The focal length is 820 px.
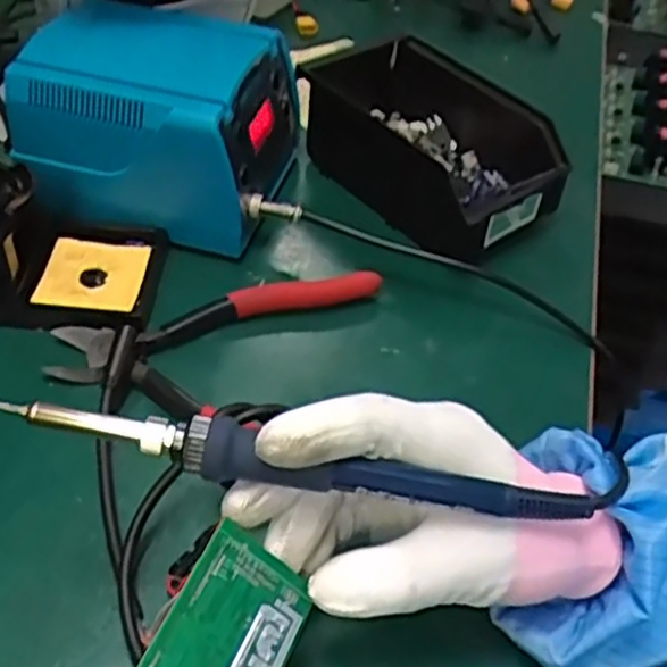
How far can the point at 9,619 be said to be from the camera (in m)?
0.332

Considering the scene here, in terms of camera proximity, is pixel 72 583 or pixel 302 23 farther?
pixel 302 23

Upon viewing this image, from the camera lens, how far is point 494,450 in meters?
0.308

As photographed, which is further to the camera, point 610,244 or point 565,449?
point 610,244

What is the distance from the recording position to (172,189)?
1.538 feet

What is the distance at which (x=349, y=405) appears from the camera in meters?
0.282

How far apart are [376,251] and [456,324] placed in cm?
6.5

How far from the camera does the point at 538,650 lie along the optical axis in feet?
1.052

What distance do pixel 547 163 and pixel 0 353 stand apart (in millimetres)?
347

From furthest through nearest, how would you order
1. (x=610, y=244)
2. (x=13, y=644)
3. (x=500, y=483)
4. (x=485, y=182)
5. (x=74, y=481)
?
1. (x=610, y=244)
2. (x=485, y=182)
3. (x=74, y=481)
4. (x=13, y=644)
5. (x=500, y=483)

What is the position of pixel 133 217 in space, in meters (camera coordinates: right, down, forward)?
(-0.121, -0.070, 0.490)

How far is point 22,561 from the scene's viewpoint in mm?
349

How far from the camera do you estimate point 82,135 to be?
0.461m

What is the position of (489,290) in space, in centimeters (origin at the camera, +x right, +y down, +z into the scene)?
(9.1, -2.5, 47.8)

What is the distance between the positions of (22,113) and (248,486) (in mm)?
292

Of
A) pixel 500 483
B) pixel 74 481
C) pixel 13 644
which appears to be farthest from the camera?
pixel 74 481

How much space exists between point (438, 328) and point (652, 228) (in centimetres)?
58.4

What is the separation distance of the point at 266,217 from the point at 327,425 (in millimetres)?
256

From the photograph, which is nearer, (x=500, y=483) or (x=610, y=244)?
(x=500, y=483)

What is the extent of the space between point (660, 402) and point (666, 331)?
0.579 feet

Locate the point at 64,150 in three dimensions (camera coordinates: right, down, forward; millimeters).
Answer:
(-157, -106, 471)

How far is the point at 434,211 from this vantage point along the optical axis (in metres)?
0.488

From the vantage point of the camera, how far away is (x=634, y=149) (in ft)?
3.441
